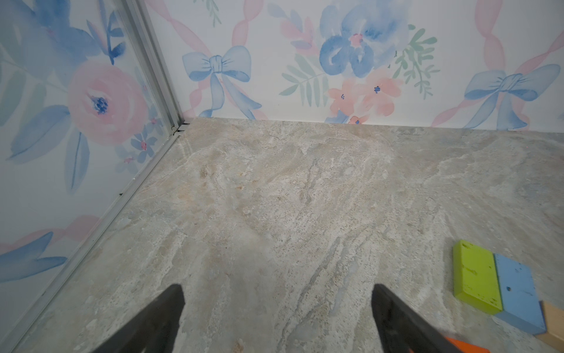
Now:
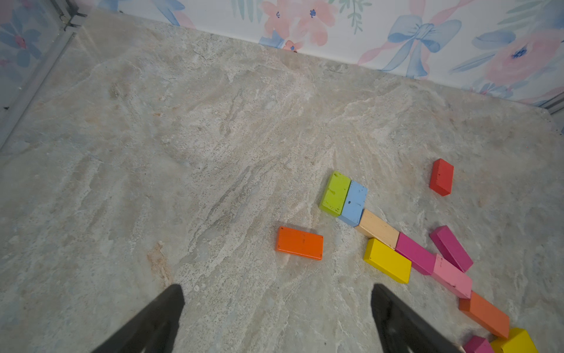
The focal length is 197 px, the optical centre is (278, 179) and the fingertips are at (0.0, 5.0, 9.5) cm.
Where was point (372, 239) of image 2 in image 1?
out of view
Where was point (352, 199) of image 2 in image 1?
[511, 284]
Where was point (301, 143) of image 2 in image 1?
[397, 207]
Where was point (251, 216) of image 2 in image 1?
[356, 307]
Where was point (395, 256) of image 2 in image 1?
out of view
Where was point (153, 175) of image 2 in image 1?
[234, 249]
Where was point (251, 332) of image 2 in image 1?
out of view
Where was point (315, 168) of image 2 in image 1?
[428, 238]
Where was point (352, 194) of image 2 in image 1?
[507, 275]
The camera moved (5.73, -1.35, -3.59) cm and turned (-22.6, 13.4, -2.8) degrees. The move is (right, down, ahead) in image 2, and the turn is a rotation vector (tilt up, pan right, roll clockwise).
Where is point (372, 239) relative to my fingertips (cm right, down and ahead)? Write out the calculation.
Same point in image 1: out of view, so can't triangulate
Depth by eye ≈ 27.6 cm
Right of the camera ≈ 13.3 cm
Down from the camera ≈ 7.8 cm
Offset = (right, down, depth) − fingertips = (13.3, 7.8, 27.6) − (0.0, 5.0, 9.5) = (13.3, 2.8, 18.1) cm
Between the fingers? no
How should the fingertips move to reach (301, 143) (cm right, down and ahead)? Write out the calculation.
Same point in image 1: (397, 207)
Lens distortion: small
Corrected for the turn = (397, 207) rotated by (22.6, -13.4, 2.8) degrees = (343, 133)
Shift in x = 343 − 301 = 42 px
Pixels from centre = 343 − 278 = 65 px
Depth = (focal length × move right − pixels from centre × move ahead) ÷ shift = (197 × 5.73 − 65 × (-3.59)) ÷ 42 = (1128.81 − (-233.35)) ÷ 42 = 1362.16 ÷ 42 = 32.4 cm
Right of the camera ≈ 3.9 cm
Down from the camera ≈ -5.5 cm
Offset = (right, down, depth) − fingertips = (3.9, -5.5, 32.4) − (0.0, 5.0, 9.5) = (3.9, -10.5, 22.9) cm
Between the fingers? no
